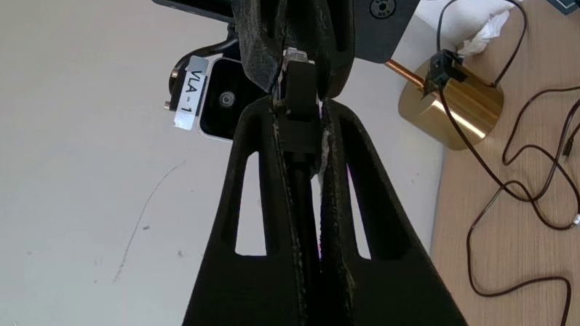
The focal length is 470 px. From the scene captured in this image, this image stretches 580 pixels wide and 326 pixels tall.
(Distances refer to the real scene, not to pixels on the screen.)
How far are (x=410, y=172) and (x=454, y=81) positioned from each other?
0.495ft

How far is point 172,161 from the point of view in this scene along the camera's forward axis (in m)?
0.534

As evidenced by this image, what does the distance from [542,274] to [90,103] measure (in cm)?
50.3

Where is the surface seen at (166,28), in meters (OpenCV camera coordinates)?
(-0.159, -0.173, 0.591)

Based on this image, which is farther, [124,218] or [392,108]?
[392,108]

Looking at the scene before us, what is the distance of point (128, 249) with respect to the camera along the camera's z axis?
475mm

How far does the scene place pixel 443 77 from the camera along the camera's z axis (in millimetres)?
681

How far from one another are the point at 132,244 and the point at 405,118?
0.441 m

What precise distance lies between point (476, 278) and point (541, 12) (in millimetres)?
400

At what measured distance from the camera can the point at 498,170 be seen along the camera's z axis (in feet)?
2.026

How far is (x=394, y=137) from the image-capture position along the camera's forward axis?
74.7 centimetres

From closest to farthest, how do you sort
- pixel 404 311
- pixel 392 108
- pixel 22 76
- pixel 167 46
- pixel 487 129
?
pixel 404 311 → pixel 22 76 → pixel 167 46 → pixel 487 129 → pixel 392 108

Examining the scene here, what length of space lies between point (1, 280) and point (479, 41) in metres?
0.742

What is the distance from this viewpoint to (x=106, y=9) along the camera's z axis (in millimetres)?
553

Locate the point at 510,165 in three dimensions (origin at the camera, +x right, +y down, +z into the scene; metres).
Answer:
(0.272, 0.002, 0.605)

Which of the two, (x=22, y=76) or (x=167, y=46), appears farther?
(x=167, y=46)

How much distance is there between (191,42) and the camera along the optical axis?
60.7cm

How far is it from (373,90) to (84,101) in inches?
17.44

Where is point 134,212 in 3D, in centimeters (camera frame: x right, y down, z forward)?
(-16.3, 5.2, 49.0)

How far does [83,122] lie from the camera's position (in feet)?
1.612

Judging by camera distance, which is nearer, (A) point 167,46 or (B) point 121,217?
(B) point 121,217

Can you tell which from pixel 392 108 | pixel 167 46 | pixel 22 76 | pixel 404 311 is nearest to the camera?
pixel 404 311

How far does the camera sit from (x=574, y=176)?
1.705ft
